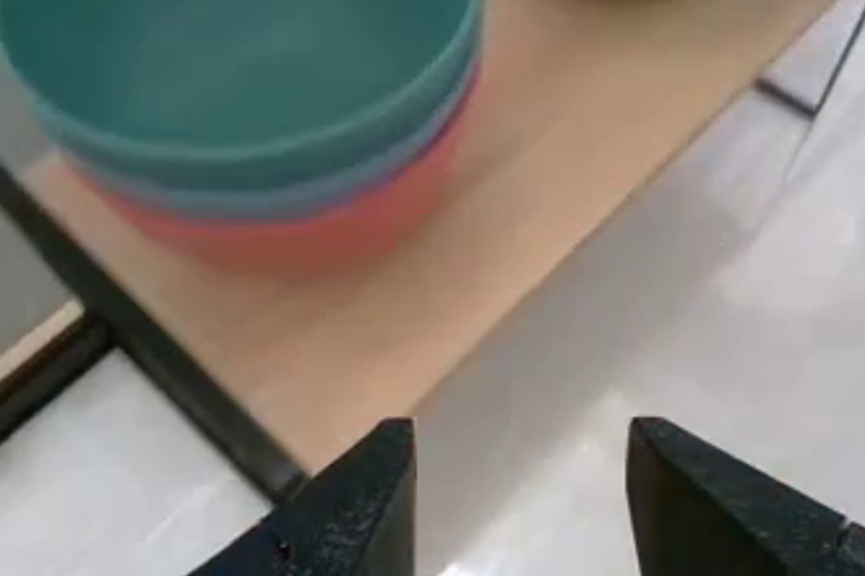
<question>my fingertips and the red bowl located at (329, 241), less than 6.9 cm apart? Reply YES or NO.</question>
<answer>NO</answer>
